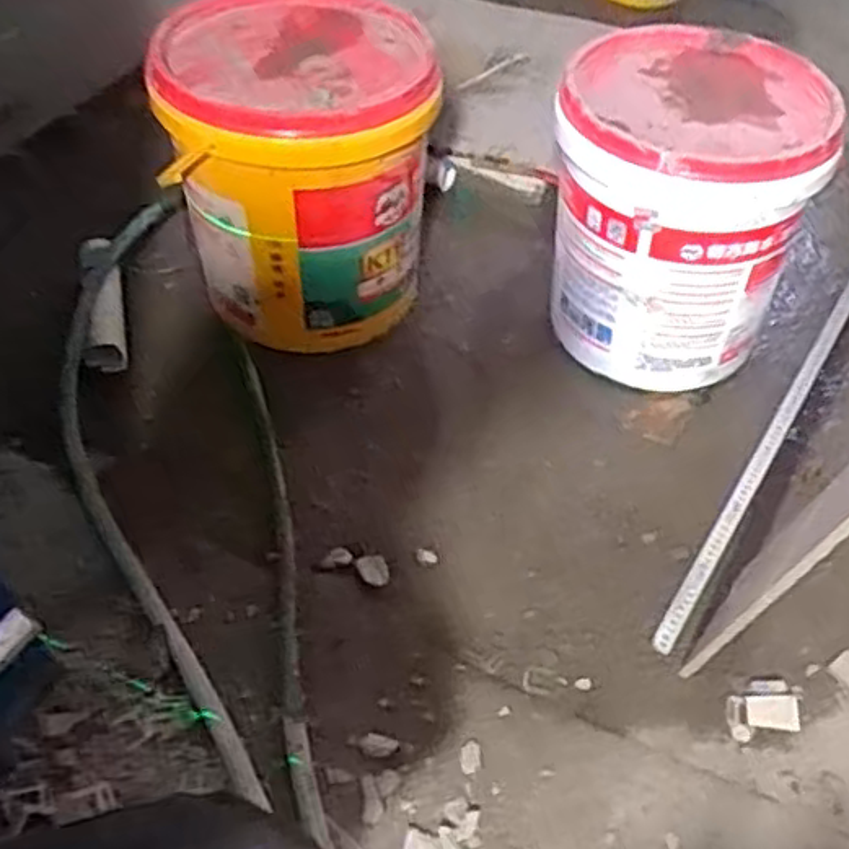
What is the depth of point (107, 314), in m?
1.103
